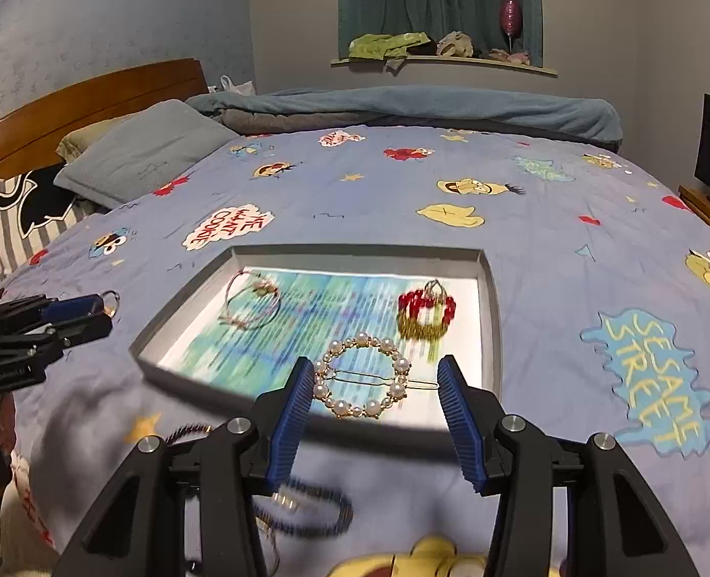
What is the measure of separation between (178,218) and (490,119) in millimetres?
1024

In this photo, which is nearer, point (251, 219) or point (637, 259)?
point (637, 259)

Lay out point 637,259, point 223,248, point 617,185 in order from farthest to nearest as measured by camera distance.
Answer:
1. point 617,185
2. point 223,248
3. point 637,259

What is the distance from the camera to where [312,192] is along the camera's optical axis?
1.896ft

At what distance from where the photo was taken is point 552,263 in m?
0.31

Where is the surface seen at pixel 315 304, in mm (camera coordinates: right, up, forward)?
(-39, -16, 307)

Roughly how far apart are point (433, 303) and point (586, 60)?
2.46 meters

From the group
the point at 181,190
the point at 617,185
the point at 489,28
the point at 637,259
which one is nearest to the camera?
the point at 637,259

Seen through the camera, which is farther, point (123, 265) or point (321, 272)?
point (123, 265)

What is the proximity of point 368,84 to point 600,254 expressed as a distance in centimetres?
219.1

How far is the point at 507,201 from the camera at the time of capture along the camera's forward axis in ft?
1.50

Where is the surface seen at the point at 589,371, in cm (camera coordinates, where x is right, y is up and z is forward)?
(18.4, -6.6, 19.3)

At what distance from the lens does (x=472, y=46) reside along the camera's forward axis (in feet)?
5.88

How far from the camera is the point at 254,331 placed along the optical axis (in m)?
0.29

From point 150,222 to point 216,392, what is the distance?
1.795 ft

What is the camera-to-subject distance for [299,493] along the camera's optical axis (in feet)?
0.52

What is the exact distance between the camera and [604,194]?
18.44 inches

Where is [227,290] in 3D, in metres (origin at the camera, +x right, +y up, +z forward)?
(-0.145, -0.003, 0.338)

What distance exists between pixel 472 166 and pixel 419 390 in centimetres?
57.6

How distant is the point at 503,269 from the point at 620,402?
0.617 ft

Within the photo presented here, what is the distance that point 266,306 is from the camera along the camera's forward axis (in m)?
0.32

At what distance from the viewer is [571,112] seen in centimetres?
80.1

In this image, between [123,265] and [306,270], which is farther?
[123,265]
